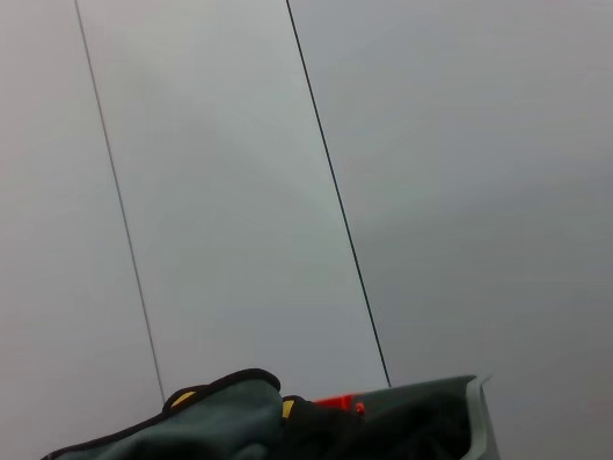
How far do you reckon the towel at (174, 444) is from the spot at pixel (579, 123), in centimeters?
57.7 cm

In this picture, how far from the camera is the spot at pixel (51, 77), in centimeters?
57.1 cm

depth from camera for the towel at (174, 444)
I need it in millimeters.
459 mm

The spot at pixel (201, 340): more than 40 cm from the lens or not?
yep

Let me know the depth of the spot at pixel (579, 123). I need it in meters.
0.799 m

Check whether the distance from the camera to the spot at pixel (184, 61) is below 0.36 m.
nope

